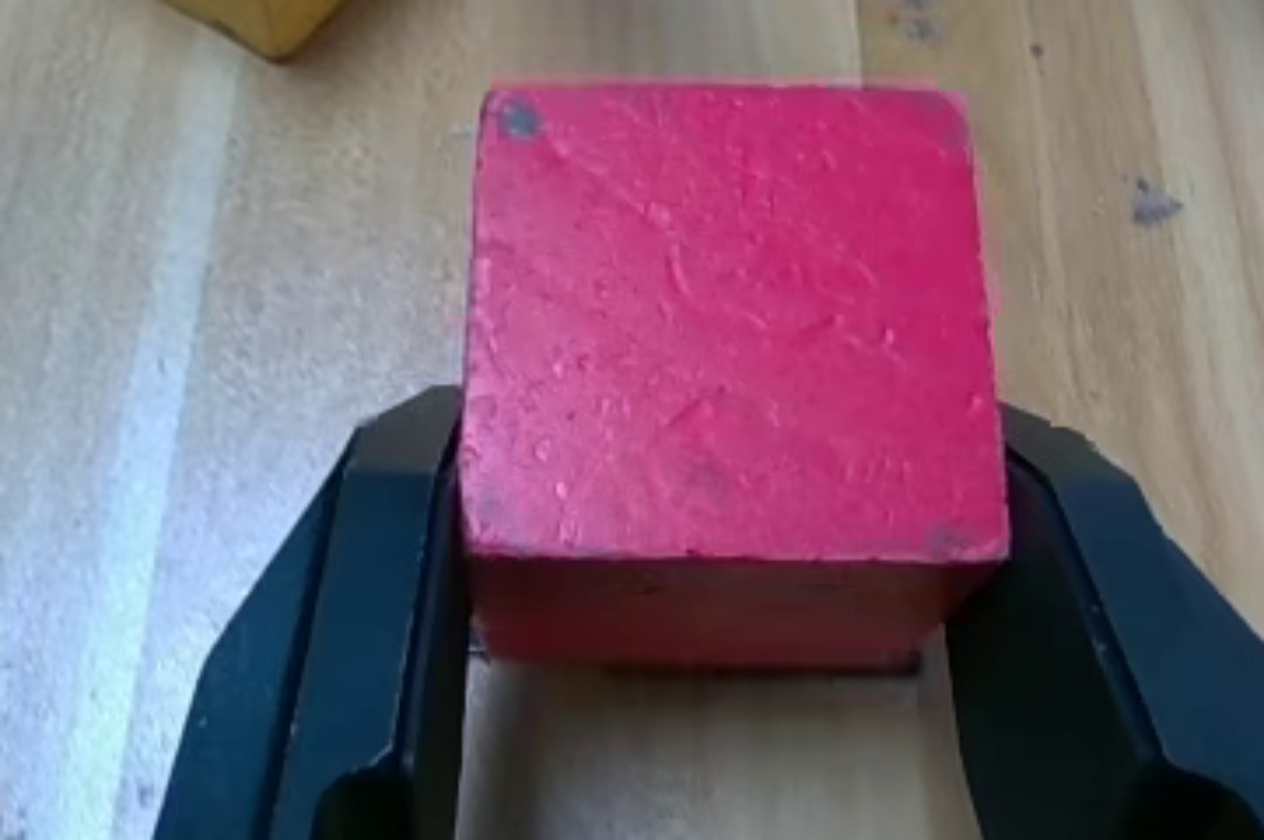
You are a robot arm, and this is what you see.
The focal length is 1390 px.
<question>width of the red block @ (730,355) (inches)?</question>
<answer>1.5</answer>
